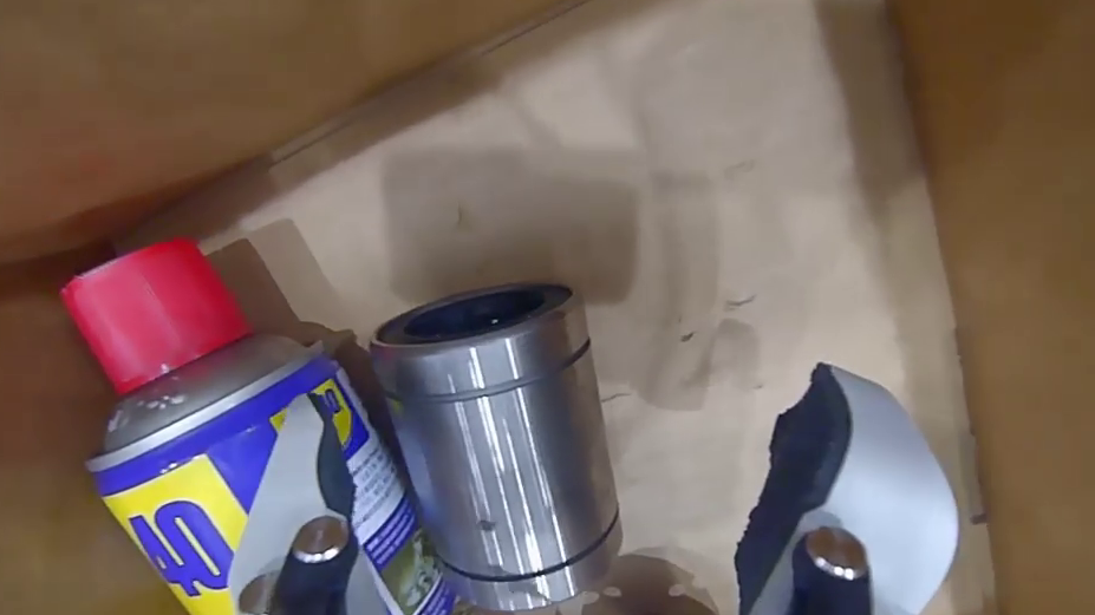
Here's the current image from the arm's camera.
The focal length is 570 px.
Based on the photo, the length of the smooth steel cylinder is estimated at 0.08 meters.
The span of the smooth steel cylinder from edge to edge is 0.05 meters.
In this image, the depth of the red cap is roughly 0.13 meters.
